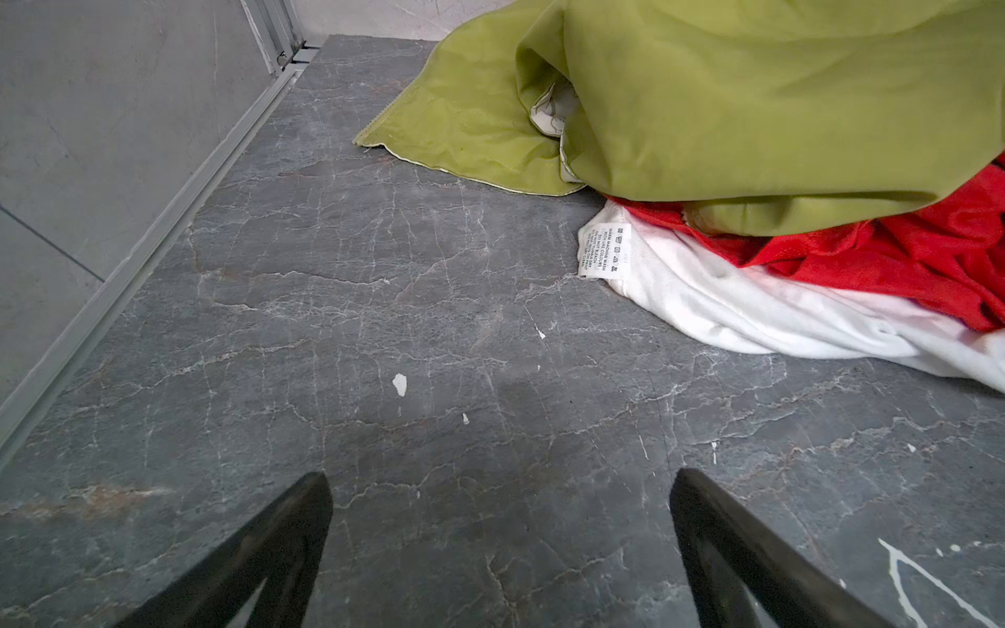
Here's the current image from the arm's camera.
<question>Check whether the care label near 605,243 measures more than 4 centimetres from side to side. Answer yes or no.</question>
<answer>No.</answer>
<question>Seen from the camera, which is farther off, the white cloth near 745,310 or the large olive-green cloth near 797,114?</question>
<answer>The white cloth.</answer>
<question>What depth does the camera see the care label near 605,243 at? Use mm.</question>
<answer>188 millimetres.</answer>
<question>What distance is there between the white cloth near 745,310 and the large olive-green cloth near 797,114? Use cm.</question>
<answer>7.8 centimetres.</answer>
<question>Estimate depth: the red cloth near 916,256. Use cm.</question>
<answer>15.9 centimetres.</answer>
